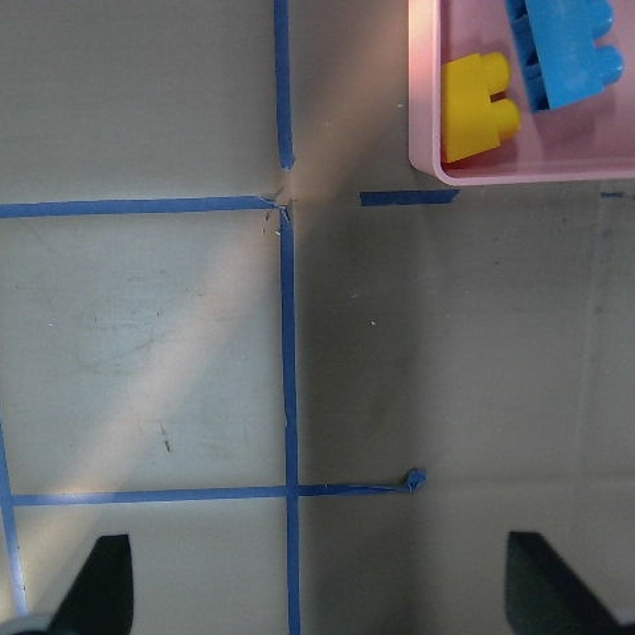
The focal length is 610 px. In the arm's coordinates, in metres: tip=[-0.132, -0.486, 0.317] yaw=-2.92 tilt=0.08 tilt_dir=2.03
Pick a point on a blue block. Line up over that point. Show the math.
Blue block: pixel (566, 69)
Where the gripper would land: (285, 314)
Offset right in the image ~ 0.189 m
Offset up in the image ~ 0.170 m
Image right, in the arm's axes = (cos(yaw), sin(yaw)) = (cos(-2.92), sin(-2.92)) = (-0.976, -0.220)
Image up, in the arm's axes = (-sin(yaw), cos(yaw)) = (0.220, -0.976)
Move = offset right * image right + offset up * image up = 0.189 * (-0.976, -0.220) + 0.170 * (0.220, -0.976) = (-0.147, -0.208) m
New position = tip + move = (-0.132, -0.486) + (-0.147, -0.208) = (-0.279, -0.694) m
Length of the move = sqrt((-0.147)**2 + (-0.208)**2) = 0.255 m
Lined up before the move (within 0.02 m)? 0.255 >= 0.02, so no
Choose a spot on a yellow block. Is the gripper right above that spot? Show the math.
Yellow block: pixel (478, 122)
Where the gripper would land: (285, 314)
Offset right in the image ~ 0.131 m
Offset up in the image ~ 0.137 m
Image right, in the arm's axes = (cos(yaw), sin(yaw)) = (cos(-2.92), sin(-2.92)) = (-0.976, -0.220)
Image up, in the arm's axes = (-sin(yaw), cos(yaw)) = (0.220, -0.976)
Move = offset right * image right + offset up * image up = 0.131 * (-0.976, -0.220) + 0.137 * (0.220, -0.976) = (-0.098, -0.163) m
New position = tip + move = (-0.132, -0.486) + (-0.098, -0.163) = (-0.230, -0.649) m
Length of the move = sqrt((-0.098)**2 + (-0.163)**2) = 0.190 m
Lined up (within 0.02 m)? 0.190 >= 0.02, so no
